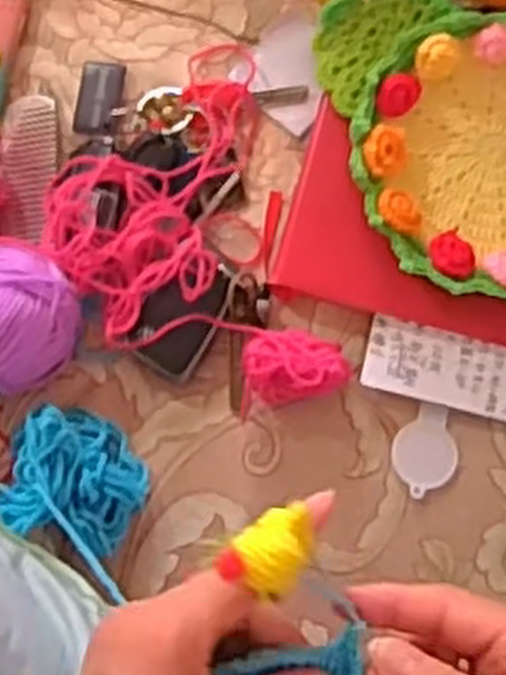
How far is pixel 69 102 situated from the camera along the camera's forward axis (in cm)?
56.9

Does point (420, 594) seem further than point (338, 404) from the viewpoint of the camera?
No

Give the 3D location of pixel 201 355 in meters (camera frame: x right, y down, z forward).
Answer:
(-0.027, 0.009, 0.550)

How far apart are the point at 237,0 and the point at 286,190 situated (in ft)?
0.371

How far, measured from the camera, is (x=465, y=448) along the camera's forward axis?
543mm

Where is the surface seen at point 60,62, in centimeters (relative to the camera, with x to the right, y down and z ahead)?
(-10.9, -15.5, 57.0)

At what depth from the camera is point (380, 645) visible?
0.392 m

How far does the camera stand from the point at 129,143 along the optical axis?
1.843 ft

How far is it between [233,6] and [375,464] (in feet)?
0.856

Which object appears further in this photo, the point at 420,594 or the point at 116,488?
the point at 116,488

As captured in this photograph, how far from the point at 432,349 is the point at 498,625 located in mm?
179

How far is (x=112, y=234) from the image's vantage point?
52.7 cm

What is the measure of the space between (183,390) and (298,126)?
6.13 inches

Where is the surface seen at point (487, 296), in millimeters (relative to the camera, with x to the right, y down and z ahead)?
(117, -21, 523)

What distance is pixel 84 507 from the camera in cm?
51.7

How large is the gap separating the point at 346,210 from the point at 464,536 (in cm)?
17.3

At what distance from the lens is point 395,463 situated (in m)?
0.544

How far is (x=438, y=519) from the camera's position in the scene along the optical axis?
541 millimetres

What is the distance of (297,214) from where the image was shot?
1.781 ft

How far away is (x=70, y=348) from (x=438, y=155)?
21.5 centimetres
